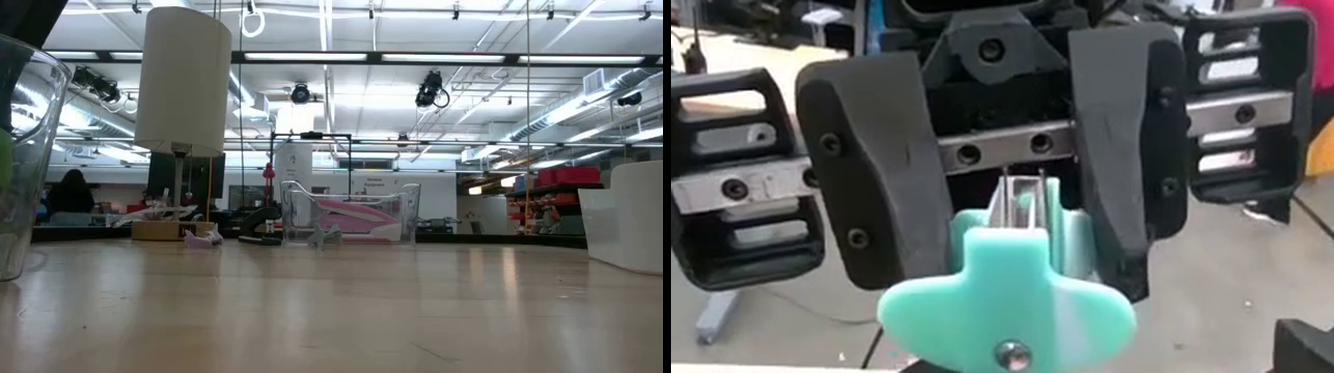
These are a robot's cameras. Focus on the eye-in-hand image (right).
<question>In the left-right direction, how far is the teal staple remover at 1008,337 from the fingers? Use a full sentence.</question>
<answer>In the left-right direction, the teal staple remover at 1008,337 is displaced from the claw by 2.1 cm to the left.</answer>
